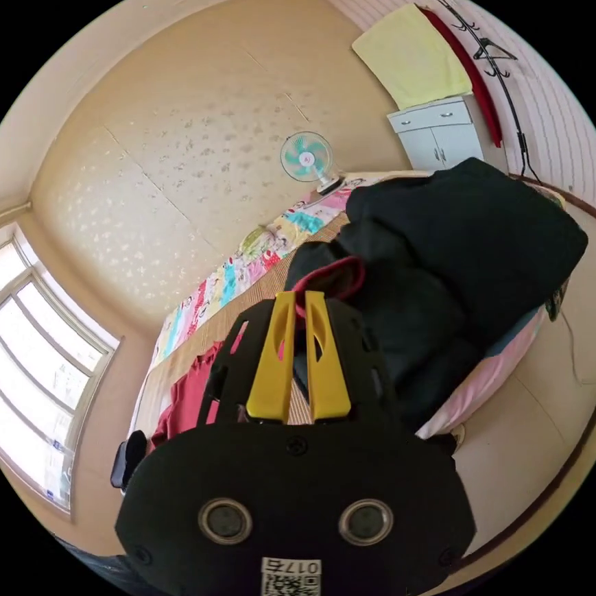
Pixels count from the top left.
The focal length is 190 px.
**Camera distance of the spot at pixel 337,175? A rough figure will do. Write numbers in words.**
One hundred thirty-three centimetres.

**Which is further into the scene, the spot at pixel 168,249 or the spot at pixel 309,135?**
The spot at pixel 168,249.

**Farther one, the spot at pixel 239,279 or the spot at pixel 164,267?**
The spot at pixel 164,267.

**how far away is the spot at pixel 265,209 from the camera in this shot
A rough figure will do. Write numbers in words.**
One hundred fifty-six centimetres.

